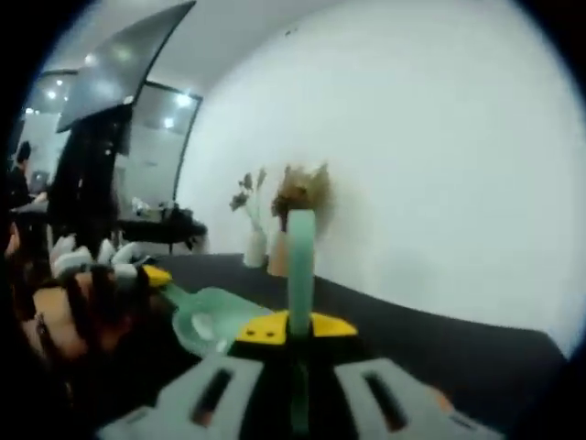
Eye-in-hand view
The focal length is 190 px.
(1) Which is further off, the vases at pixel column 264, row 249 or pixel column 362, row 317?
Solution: The vases at pixel column 264, row 249
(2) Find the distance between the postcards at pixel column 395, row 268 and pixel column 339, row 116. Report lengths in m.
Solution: No postcards visible
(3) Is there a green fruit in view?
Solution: No
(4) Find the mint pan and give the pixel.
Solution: column 206, row 316
